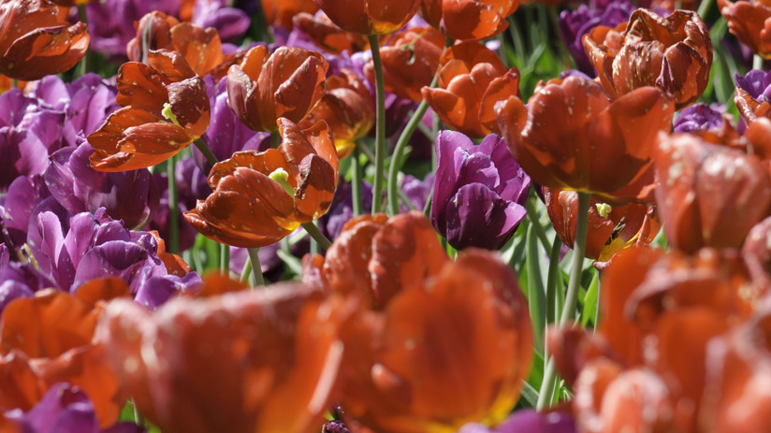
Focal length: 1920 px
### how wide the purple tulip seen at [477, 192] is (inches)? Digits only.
2.3

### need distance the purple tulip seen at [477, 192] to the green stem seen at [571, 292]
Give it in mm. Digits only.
130

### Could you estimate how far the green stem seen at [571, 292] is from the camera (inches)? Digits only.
32.6

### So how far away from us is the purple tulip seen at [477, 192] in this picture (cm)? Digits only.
95.1

